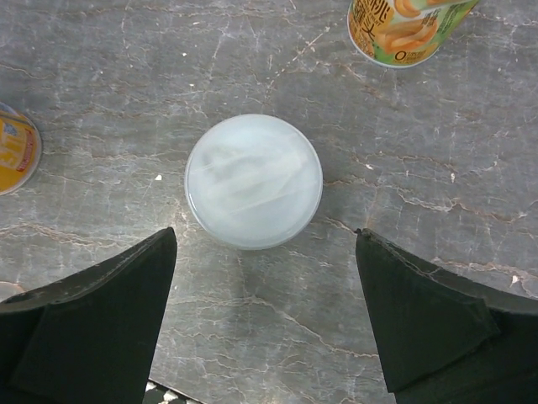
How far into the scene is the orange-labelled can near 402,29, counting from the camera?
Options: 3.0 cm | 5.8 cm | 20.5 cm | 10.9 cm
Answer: 20.5 cm
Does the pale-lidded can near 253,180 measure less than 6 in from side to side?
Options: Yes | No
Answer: Yes
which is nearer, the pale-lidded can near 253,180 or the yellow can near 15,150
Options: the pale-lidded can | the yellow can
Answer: the pale-lidded can
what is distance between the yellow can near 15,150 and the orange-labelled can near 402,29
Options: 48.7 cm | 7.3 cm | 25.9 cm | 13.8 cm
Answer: 25.9 cm
